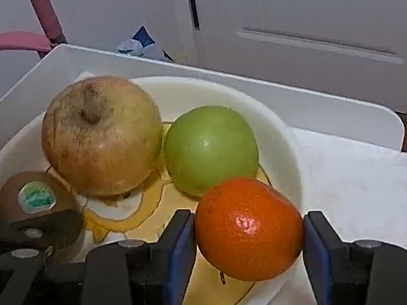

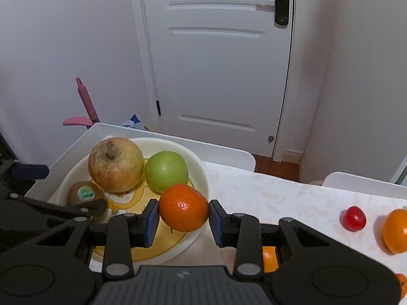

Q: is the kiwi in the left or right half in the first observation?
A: left
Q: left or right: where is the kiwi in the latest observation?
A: left
